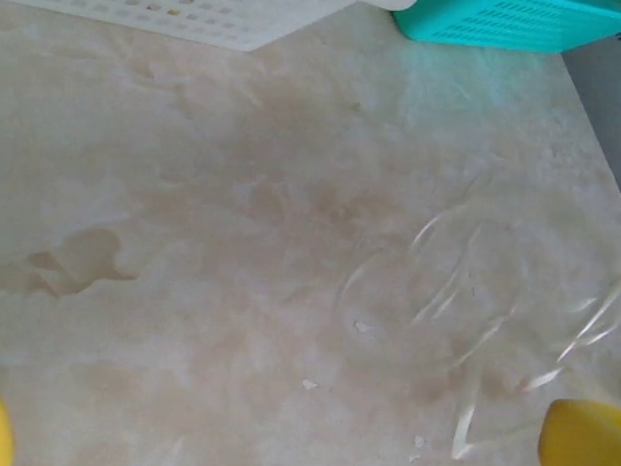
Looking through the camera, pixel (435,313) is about thirty-five centimetres away.
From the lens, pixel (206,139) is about twenty-eight centimetres away.
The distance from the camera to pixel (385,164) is thirty-seven centimetres.
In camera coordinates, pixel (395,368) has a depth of thirty-one centimetres.
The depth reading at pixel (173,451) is twenty-two centimetres.
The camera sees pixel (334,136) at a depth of thirty-five centimetres.
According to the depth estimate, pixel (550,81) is fifty-nine centimetres from the camera.
